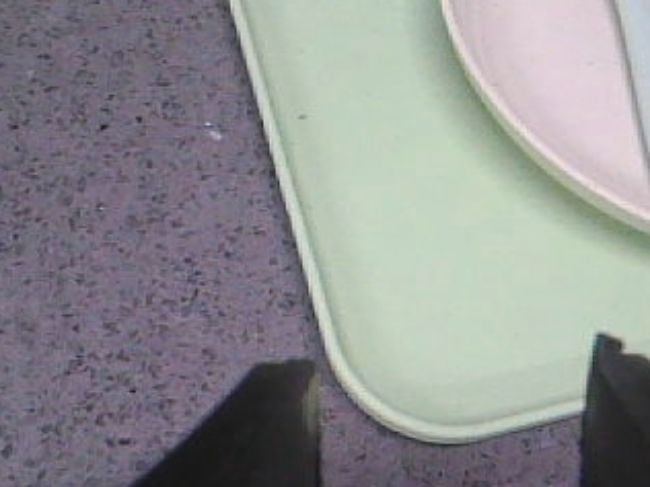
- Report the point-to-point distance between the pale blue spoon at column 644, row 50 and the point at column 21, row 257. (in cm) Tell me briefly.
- About 21.0cm apart.
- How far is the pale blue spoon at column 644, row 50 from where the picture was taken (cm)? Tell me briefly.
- Approximately 33.7cm.
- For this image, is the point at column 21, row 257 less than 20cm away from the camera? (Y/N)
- N
